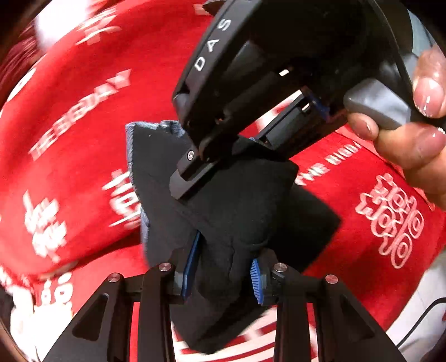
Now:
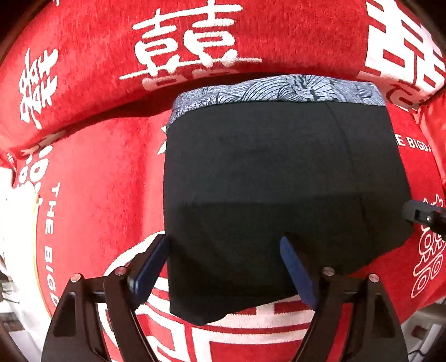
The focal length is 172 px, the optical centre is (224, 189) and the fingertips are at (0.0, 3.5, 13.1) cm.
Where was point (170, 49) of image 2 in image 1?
[134, 201]
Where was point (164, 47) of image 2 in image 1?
[131, 199]
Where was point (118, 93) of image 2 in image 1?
[113, 234]
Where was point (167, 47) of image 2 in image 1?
[133, 199]
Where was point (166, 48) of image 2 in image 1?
[133, 199]
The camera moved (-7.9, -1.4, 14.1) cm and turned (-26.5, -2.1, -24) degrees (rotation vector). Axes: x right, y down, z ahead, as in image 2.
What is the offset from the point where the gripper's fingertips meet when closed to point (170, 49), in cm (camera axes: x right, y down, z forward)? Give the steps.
In image 1: (134, 201)
Lens distortion: too large to triangulate
Depth ≈ 16.6 cm
Right of the camera ≈ -7.3 cm
Down from the camera ≈ -18.9 cm
From the fingertips = (right, down, depth) - fingertips = (-7.3, -18.9, 16.6) - (0.0, 3.5, 13.1) = (-7.3, -22.4, 3.5) cm
Between the fingers? no
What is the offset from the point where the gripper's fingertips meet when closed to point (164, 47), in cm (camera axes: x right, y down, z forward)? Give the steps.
In image 1: (131, 199)
Lens distortion: too large to triangulate
Depth ≈ 16.3 cm
Right of the camera ≈ -8.2 cm
Down from the camera ≈ -19.3 cm
From the fingertips = (right, down, depth) - fingertips = (-8.2, -19.3, 16.3) - (0.0, 3.5, 13.1) = (-8.2, -22.8, 3.2) cm
Between the fingers? no
